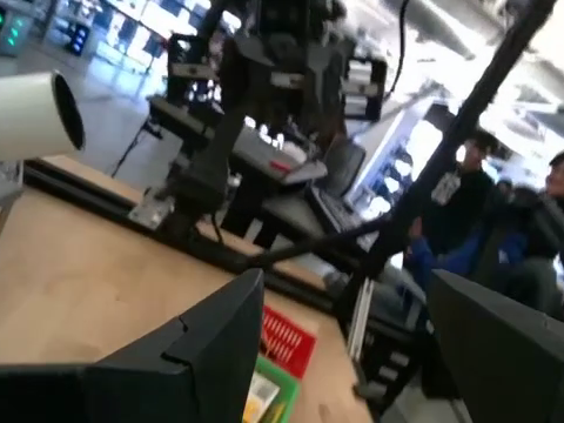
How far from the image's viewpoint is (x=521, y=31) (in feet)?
2.014

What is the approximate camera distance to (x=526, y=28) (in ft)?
2.006

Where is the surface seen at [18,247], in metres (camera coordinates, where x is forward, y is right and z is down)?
(0.504, -0.332, 0.046)

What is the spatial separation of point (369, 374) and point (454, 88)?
4.255 m

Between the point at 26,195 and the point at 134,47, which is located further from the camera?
the point at 134,47

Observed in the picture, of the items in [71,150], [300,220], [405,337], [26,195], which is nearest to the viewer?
[71,150]

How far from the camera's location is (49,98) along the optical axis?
501mm

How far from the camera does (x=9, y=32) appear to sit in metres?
4.161

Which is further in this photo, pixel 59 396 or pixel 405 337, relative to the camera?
pixel 405 337

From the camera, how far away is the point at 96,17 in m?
4.471

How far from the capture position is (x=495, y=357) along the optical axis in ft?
0.232

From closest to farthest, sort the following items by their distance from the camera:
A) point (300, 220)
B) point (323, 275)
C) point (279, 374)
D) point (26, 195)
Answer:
point (279, 374)
point (26, 195)
point (323, 275)
point (300, 220)

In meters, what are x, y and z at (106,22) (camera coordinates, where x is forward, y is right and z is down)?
(4.467, -1.978, -2.136)

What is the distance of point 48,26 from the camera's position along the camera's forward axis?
14.896ft

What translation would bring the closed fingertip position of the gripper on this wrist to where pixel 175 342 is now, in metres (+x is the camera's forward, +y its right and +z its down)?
(-0.043, -0.037, 0.002)

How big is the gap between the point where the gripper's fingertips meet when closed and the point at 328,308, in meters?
0.690

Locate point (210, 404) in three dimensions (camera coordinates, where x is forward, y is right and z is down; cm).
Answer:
(6.7, -1.2, 3.4)

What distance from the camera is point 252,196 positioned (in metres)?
1.027

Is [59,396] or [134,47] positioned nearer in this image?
[59,396]

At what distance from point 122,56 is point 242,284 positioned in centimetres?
509.1

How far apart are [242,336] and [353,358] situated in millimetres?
643

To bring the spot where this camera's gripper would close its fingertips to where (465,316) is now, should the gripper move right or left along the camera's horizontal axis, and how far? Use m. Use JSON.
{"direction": "right", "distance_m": 0.022}

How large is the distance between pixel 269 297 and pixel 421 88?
4348 mm

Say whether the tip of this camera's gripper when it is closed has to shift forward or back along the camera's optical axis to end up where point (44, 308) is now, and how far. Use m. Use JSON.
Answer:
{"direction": "forward", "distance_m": 0.329}

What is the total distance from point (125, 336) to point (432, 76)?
182.83 inches

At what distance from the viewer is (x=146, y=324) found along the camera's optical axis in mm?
491

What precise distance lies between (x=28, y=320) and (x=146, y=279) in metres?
0.177
